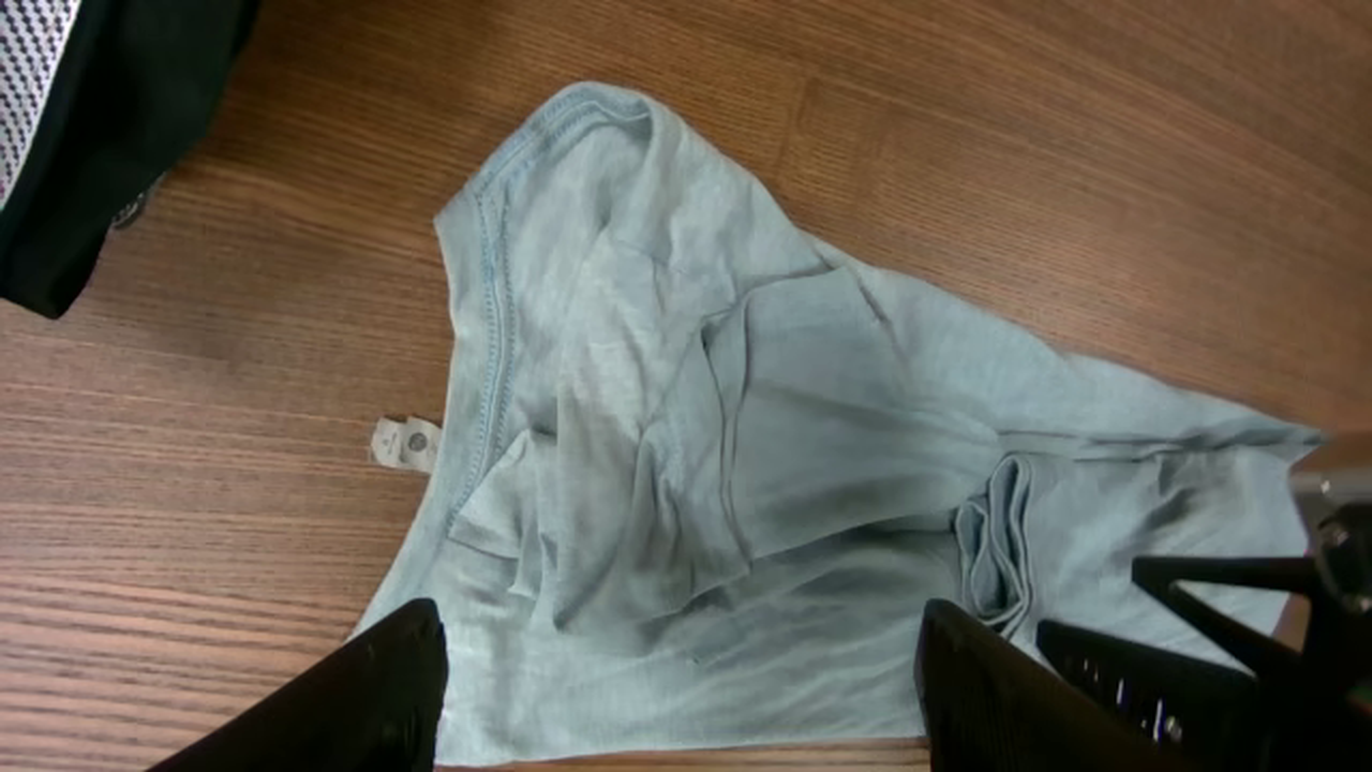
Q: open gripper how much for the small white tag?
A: The span of the small white tag from edge to edge is 2.1 centimeters.
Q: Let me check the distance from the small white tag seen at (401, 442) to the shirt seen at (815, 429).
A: The Euclidean distance from the small white tag to the shirt measures 15.7 centimeters.
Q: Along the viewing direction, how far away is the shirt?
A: The camera is separated from the shirt by 28.5 centimeters.
